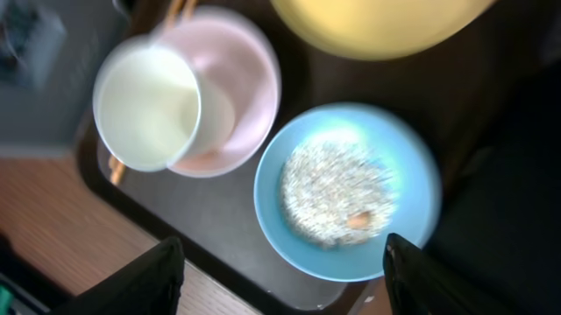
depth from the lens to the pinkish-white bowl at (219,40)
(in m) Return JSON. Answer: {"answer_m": 0.215}
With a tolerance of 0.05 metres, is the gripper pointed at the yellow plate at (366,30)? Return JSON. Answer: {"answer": false}
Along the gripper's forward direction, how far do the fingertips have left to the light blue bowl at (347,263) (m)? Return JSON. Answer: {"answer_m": 0.089}
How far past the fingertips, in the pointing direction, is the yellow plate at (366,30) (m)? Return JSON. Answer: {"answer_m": 0.181}
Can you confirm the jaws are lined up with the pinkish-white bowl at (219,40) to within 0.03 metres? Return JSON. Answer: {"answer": false}
